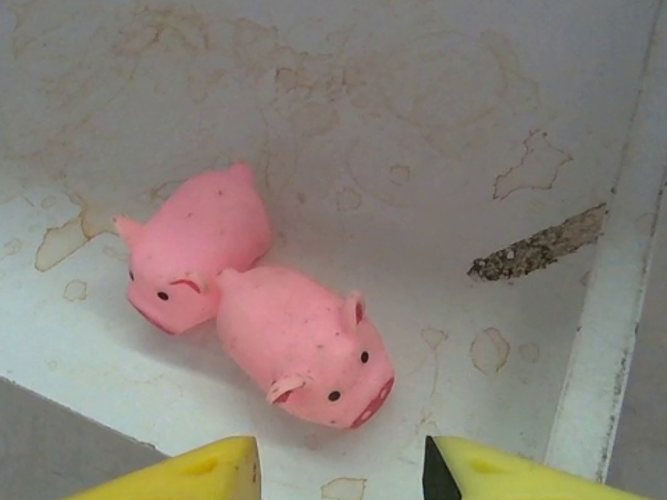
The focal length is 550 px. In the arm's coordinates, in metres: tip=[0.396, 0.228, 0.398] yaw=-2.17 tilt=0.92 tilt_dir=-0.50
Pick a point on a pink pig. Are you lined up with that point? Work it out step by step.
Pink pig: at (306, 340)
Spot straight below the gripper: (363, 482)
Error right in the picture ≈ -0.010 m
Error up in the picture ≈ 0.029 m
Picture right, in the arm's axes = (cos(yaw), sin(yaw)) = (cos(-2.17), sin(-2.17)) = (-0.564, -0.826)
Picture up, in the arm's axes = (-sin(yaw), cos(yaw)) = (0.826, -0.564)
Move = error right * picture right + error up * picture up = -0.010 * (-0.564, -0.826) + 0.029 * (0.826, -0.564) = (0.030, -0.008) m
New position = tip + move = (0.396, 0.228) + (0.030, -0.008) = (0.426, 0.220) m
Length of the move = sqrt(0.030^2 + (-0.008)^2) = 0.031 m
Lined up (within 0.02 m)? 0.031 >= 0.02, so no
